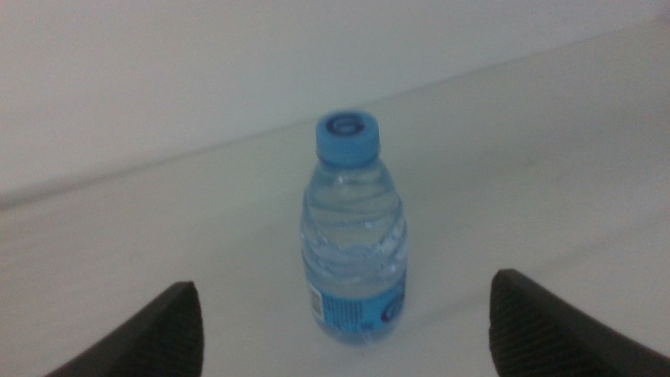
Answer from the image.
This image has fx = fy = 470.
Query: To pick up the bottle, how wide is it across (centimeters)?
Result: 6
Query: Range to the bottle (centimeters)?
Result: 29
